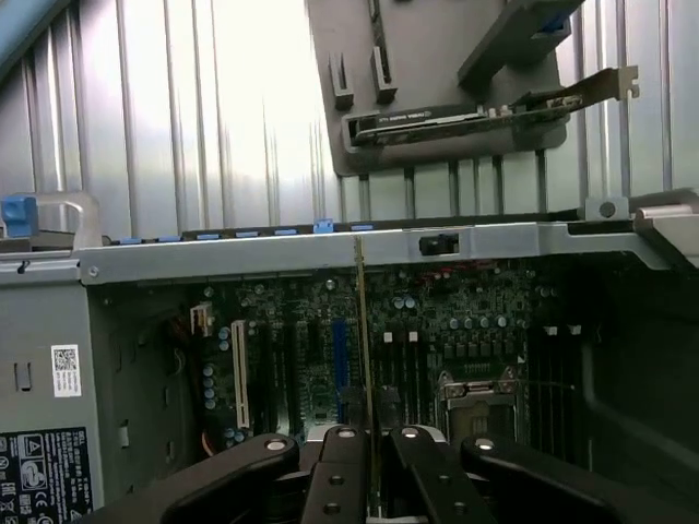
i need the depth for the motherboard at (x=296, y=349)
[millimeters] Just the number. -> 358
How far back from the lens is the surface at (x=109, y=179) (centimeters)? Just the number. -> 36.2
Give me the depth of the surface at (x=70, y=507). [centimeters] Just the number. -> 21.1
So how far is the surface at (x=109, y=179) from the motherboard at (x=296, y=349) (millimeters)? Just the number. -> 215
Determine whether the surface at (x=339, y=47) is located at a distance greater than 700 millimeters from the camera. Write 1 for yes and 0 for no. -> 0
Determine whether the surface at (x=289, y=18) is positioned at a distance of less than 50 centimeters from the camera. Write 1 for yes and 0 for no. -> 1
